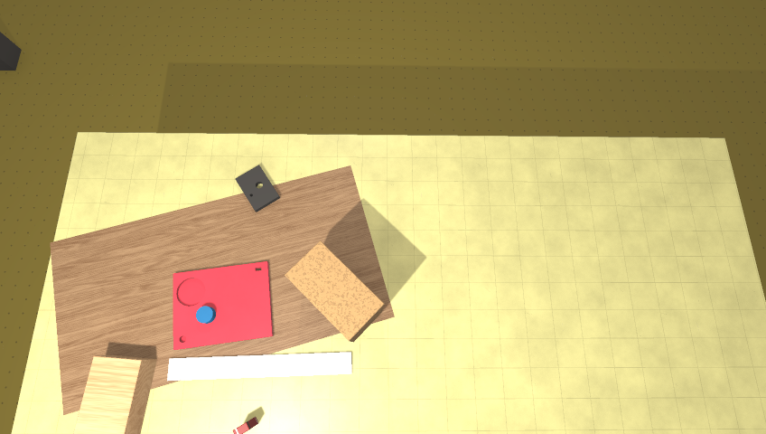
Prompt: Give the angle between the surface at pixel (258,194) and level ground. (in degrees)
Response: 0

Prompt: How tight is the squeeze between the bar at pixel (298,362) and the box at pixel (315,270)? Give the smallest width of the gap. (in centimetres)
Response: 1.6

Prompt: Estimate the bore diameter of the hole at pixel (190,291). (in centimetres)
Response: 4.7

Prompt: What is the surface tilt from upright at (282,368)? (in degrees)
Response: 90

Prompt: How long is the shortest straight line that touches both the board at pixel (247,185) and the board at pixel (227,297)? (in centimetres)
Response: 9.2

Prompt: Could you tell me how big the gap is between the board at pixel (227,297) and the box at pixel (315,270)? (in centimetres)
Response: 5.3

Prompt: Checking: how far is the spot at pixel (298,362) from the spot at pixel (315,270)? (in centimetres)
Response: 20.0

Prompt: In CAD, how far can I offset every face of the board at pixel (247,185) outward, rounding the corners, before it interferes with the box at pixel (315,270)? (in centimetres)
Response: 14.9

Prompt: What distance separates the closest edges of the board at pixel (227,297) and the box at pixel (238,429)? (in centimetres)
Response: 11.6

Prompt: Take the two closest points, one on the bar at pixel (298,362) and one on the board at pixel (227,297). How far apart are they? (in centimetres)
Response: 1.3

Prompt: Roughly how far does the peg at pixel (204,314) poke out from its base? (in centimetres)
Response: 1.5

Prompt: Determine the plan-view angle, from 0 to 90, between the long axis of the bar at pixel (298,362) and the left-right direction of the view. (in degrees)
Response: 2

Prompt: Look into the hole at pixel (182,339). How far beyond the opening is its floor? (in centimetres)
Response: 0.7

